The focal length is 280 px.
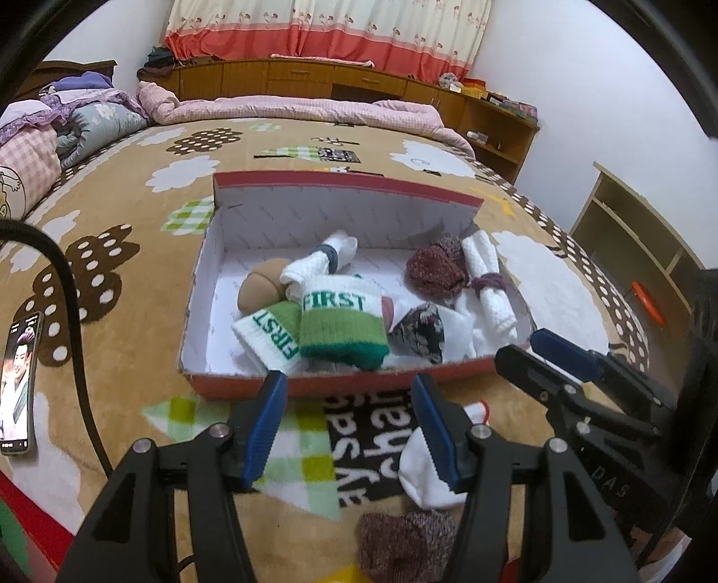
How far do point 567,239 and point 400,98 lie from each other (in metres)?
2.06

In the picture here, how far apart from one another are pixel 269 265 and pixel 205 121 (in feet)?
3.39

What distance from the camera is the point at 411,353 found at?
8.33 inches

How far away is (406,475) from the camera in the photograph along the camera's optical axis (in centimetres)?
15.3

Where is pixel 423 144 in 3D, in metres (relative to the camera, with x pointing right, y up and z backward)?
(0.271, 0.577, -0.829)

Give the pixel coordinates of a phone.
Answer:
(18, 381)

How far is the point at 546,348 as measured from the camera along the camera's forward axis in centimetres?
15.0

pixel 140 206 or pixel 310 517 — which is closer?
pixel 310 517

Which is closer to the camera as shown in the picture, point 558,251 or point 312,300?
point 312,300

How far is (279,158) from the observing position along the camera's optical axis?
515 mm

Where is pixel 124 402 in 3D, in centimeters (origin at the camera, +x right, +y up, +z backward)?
(-16.8, -7.2, -14.7)

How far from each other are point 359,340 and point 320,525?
0.13m

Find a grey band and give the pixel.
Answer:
(327,259)

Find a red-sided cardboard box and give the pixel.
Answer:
(340,385)

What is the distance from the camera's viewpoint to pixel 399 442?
17.6 centimetres

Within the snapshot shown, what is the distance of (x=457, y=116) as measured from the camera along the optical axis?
5.691 feet

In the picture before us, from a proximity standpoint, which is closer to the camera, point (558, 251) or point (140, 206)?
point (140, 206)

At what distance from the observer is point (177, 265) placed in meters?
0.25

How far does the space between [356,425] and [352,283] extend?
98 mm

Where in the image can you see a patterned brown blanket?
[112,215]

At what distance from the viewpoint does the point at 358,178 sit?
0.23 m
